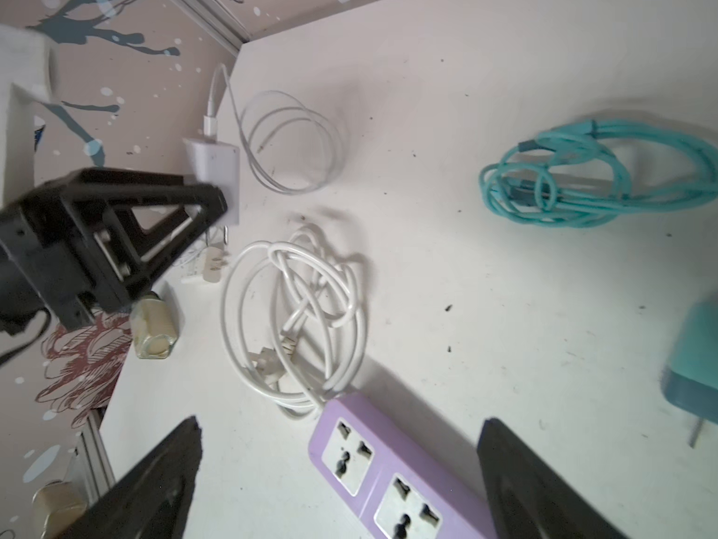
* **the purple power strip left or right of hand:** right
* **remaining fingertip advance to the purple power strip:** 0.077 m
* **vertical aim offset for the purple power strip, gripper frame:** 0.117 m down
